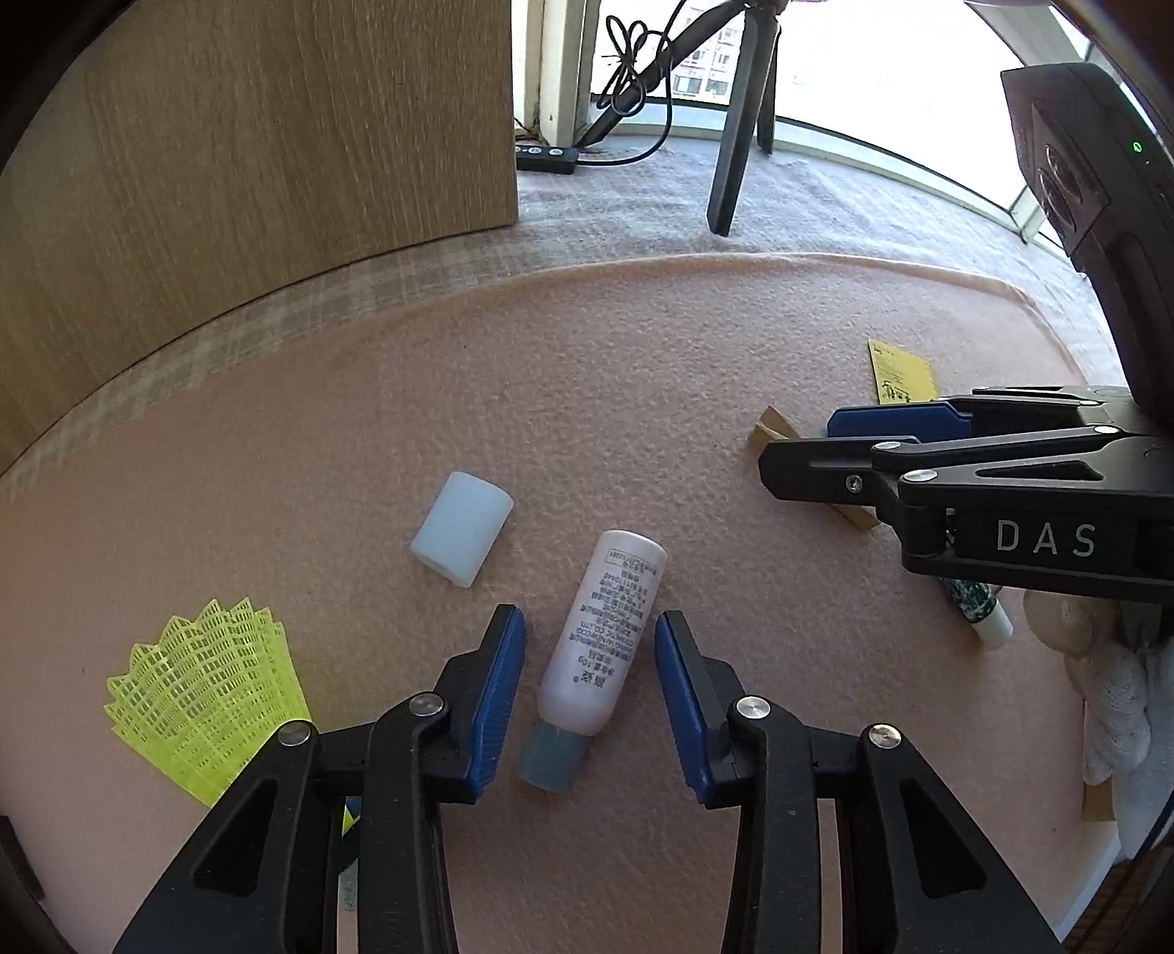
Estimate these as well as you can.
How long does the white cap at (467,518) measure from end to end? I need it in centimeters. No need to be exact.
Looks like 3 centimeters.
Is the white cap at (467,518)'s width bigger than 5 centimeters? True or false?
false
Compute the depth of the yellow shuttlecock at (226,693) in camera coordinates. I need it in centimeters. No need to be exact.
It's 7 centimeters away.
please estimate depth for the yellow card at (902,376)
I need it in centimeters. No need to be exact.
About 18 centimeters.
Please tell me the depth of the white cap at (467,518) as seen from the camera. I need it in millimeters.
Looks like 127 millimeters.
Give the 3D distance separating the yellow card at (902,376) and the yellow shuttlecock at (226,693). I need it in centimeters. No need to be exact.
Straight line: 29 centimeters.
